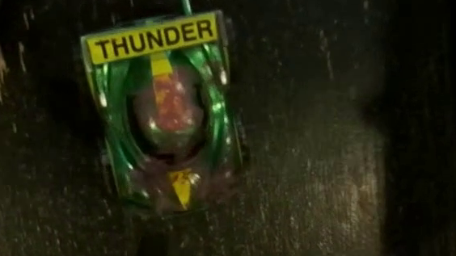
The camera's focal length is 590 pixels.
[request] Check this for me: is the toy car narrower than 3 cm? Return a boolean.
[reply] false
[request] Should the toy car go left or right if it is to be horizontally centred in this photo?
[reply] right
